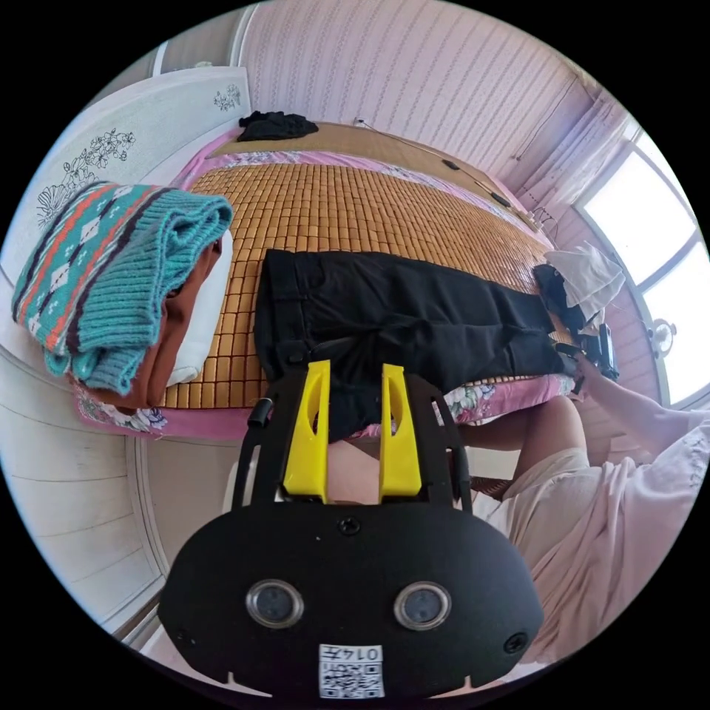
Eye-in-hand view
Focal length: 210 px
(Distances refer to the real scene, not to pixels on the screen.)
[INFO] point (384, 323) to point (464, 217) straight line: 86.3 centimeters
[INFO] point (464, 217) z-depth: 80.0 centimeters
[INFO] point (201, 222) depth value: 19.8 centimeters
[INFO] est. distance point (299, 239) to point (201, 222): 33.3 centimeters
